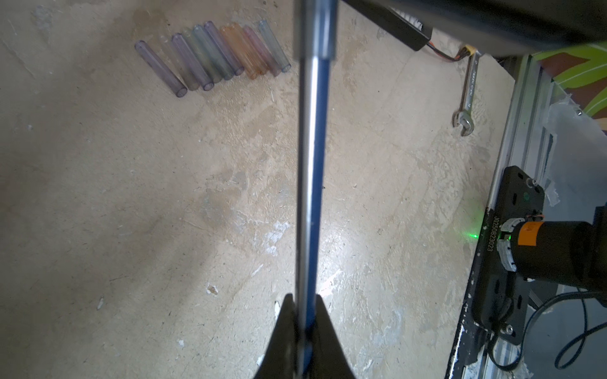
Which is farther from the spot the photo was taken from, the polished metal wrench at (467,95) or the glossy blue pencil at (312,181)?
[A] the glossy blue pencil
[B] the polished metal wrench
B
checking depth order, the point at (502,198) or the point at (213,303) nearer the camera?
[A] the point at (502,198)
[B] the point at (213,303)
B
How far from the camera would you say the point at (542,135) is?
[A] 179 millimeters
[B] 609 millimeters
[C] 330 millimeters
C
